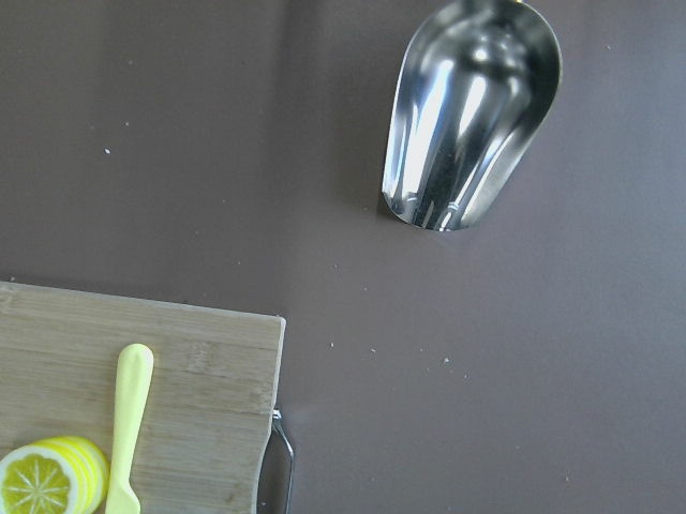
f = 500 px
Prompt: Which sits in front relative to the camera, the spot at (426, 31) or the spot at (526, 393)?
Response: spot at (426, 31)

Prompt: Please tell me the depth of the spot at (220, 316) as seen from the camera. Measure in inches. Just the number.
Response: 13

Prompt: What distance is the spot at (208, 276) from the camera at? Measure in inches. Just the number.
Response: 14

Prompt: what is distance between the spot at (208, 276) and the spot at (599, 180)
Measure in inches. Just the number.
Response: 11

Prompt: Can you tell if the spot at (64, 472) is more than 20 inches away from the camera?
Response: No.

Prompt: Say whether the spot at (599, 180) is located less than 8.7 inches from the camera that shot this.
Response: No.

